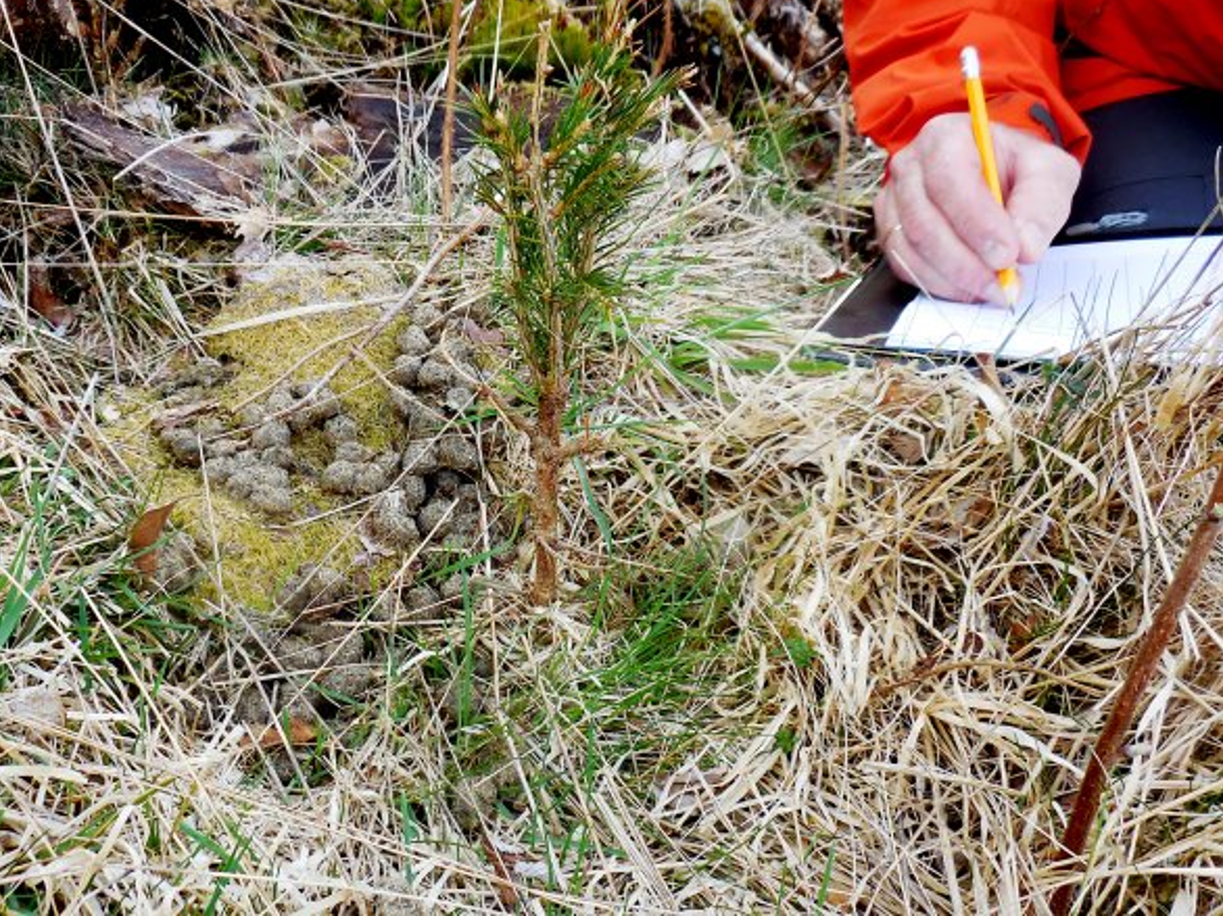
Seen from the camera, the point at (996, 124) lies at a depth of 77.6 cm.
Of the conifer seedling at (566, 238) and the white paper sheet at (1107, 301), the one farther from the camera is the white paper sheet.
In this image, the depth of the yellow pencil at (986, 157) is roughly 74.6 cm.
From the lens, the point at (67, 307) is about 77.0 cm away.
